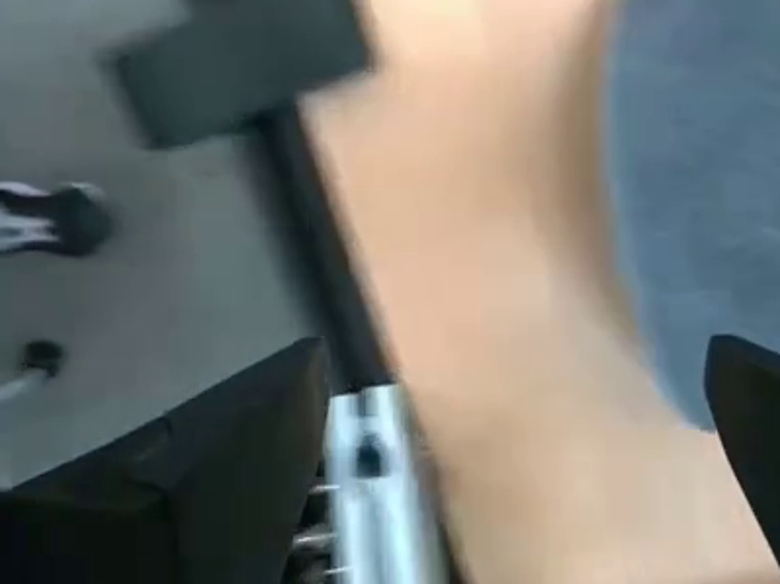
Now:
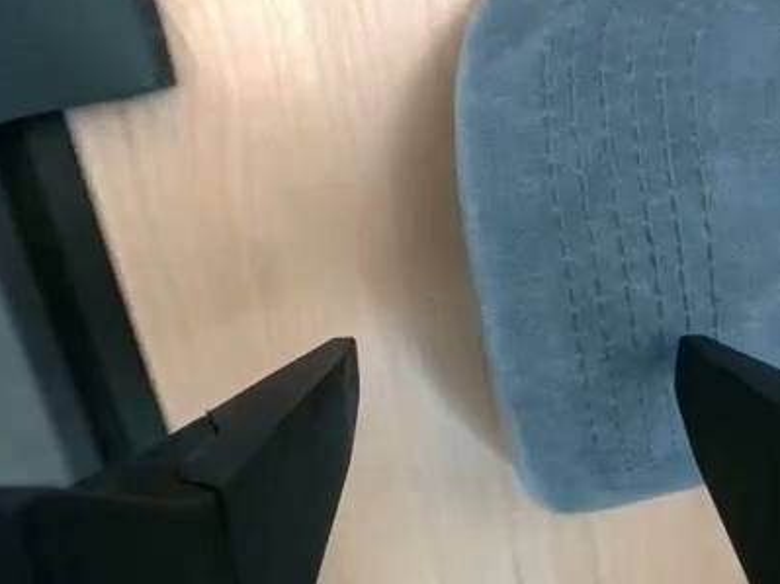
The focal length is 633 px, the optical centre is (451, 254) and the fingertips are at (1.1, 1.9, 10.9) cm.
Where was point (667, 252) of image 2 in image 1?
out of view
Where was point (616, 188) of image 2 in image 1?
[754, 139]
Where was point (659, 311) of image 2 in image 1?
out of view
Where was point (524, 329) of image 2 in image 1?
[657, 267]
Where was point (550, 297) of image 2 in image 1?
[683, 240]
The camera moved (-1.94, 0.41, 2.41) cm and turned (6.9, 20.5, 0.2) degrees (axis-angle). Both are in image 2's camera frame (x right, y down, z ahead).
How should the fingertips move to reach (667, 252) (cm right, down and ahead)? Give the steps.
Match in image 1: out of view, so can't triangulate
Depth by eye ≈ 11.3 cm
Right of the camera = (x - centre x) · depth / focal length = (667 - 451) · 11.3 / 633 = 3.9 cm
Down from the camera = (y - centre y) · depth / focal length = (252 - 254) · 11.3 / 633 = 0.0 cm
From the fingertips = (right, down, depth) - fingertips = (3.9, 0.0, 11.3) - (1.1, 1.9, 10.9) = (2.8, -1.9, 0.4) cm
Between the fingers? maybe
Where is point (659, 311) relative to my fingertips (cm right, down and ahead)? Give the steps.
Match in image 1: out of view, so can't triangulate
Depth by eye ≈ 11.7 cm
Right of the camera = (x - centre x) · depth / focal length = (659 - 451) · 11.7 / 633 = 3.8 cm
Down from the camera = (y - centre y) · depth / focal length = (311 - 254) · 11.7 / 633 = 1.1 cm
From the fingertips = (right, down, depth) - fingertips = (3.8, 1.1, 11.7) - (1.1, 1.9, 10.9) = (2.7, -0.8, 0.8) cm
Between the fingers? maybe
